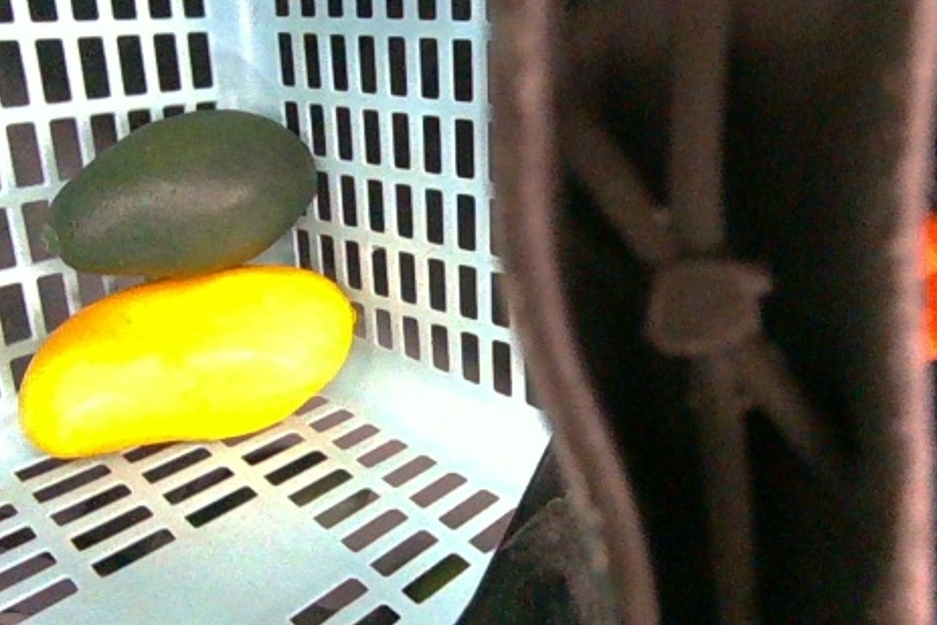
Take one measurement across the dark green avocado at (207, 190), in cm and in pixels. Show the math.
Actual size: about 9.6 cm
Opposite edges: (50, 230), (313, 164)
Size in the image = sqrt((313 - 50)^2 + (230 - 164)^2) = 271 px
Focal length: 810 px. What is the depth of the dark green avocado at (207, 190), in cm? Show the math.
Distance = focal length * actual size / size in the image = 810 * 9.6 / 271 = 28.7 cm
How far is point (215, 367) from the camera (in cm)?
29.2
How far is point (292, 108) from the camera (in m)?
0.34
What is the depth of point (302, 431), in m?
0.32
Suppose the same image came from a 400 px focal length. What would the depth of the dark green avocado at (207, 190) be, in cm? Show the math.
Distance = focal length * actual size / size in the image = 400 * 9.6 / 271 = 14.2 cm
